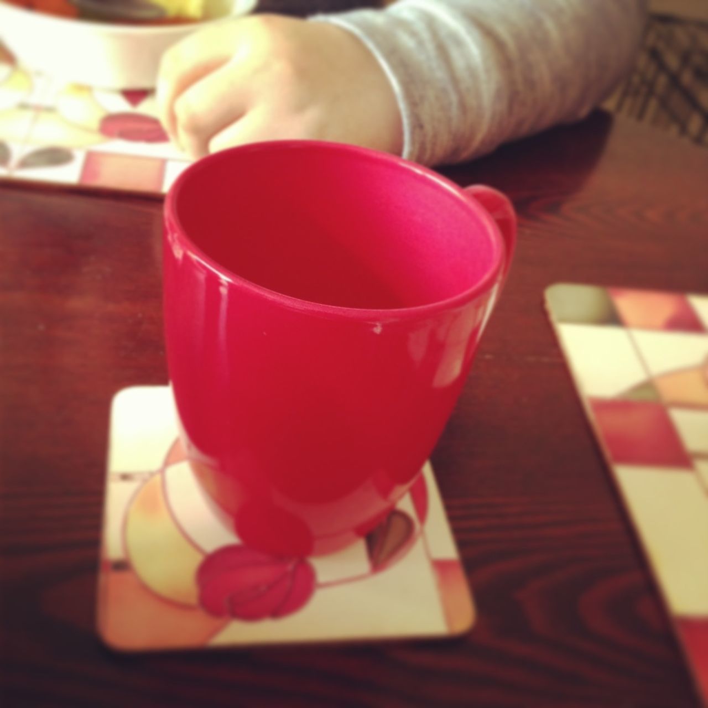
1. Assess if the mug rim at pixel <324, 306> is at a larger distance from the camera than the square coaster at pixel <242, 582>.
No.
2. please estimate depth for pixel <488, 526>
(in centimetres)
31.3 cm.
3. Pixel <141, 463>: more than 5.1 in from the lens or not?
Yes.
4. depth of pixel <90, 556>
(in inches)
11.2 in.
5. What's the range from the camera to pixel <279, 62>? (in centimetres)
41.7 cm.
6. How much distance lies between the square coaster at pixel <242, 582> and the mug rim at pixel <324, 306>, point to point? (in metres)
0.091 m.
